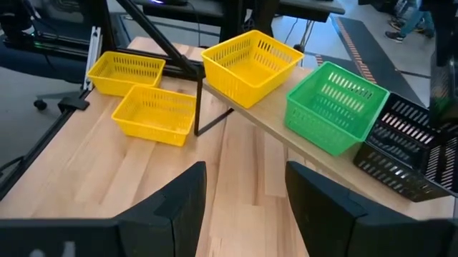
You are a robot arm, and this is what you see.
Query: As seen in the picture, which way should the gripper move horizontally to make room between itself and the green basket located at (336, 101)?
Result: Left.
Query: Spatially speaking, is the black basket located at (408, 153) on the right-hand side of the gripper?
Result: Yes.
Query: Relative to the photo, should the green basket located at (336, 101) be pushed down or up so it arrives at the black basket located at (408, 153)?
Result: Down.
